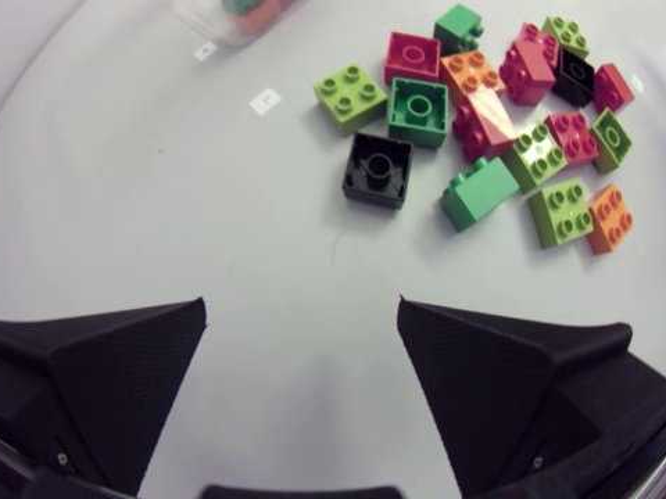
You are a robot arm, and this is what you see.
Find the depth of the bare desk at (135, 196). (Unit: millimetres) No need to be exact. 193 mm
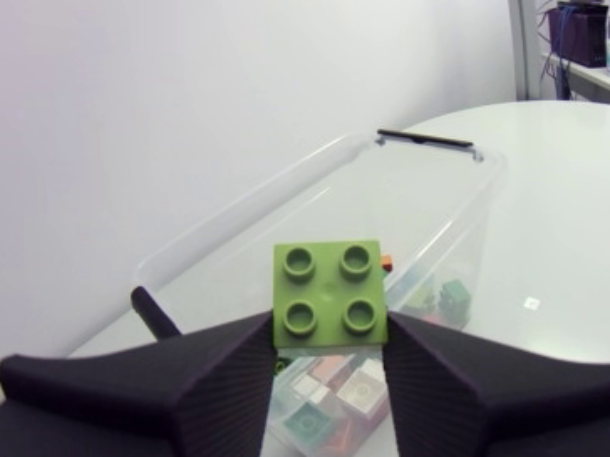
Find the depth of the green brick at (330, 295). (Unit: millimetres) No need to be exact. 102 mm
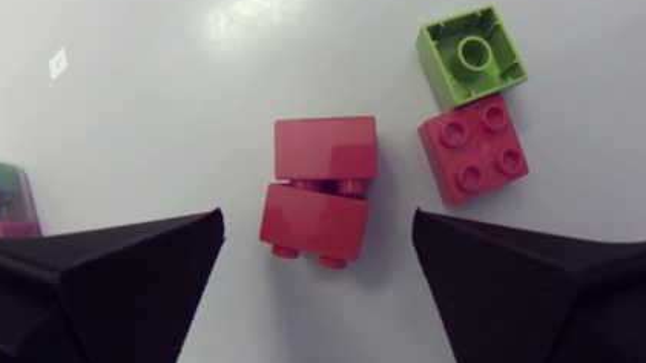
Find the depth of pixel (485, 313). (Unit: millimetres) No need to be exact. 69 mm
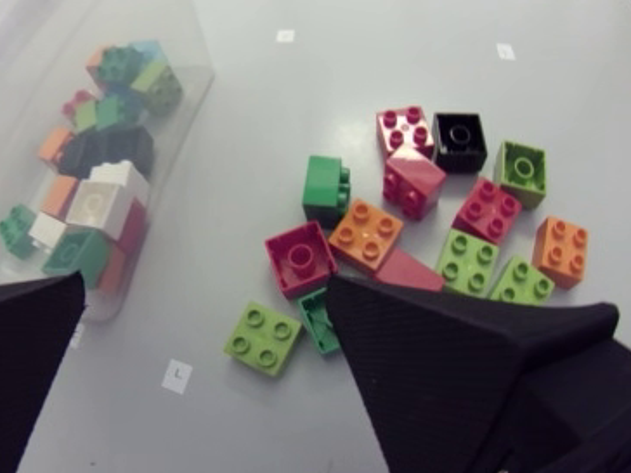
Find the depth of pixel (96, 290). (Unit: millimetres) No need to be exact. 200 mm
